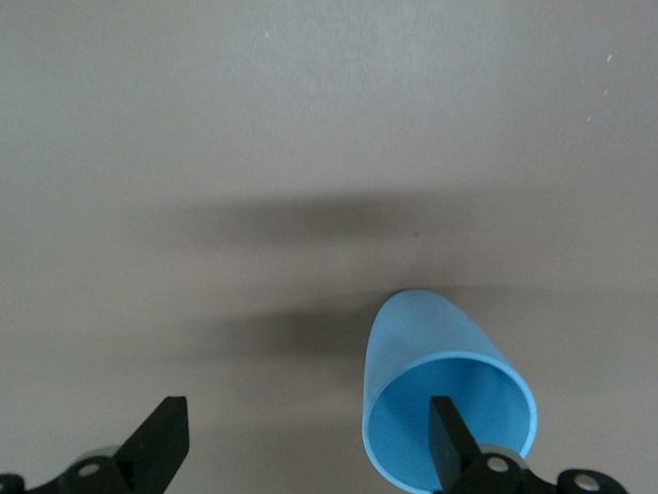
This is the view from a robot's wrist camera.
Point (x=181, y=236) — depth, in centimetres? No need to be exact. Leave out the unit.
26

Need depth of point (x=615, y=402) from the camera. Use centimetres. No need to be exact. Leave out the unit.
29

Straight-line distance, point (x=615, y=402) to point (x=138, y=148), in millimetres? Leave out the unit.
362

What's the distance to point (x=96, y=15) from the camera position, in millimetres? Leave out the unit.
219

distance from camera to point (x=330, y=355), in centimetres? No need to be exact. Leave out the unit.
28

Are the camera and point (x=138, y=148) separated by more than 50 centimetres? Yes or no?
no

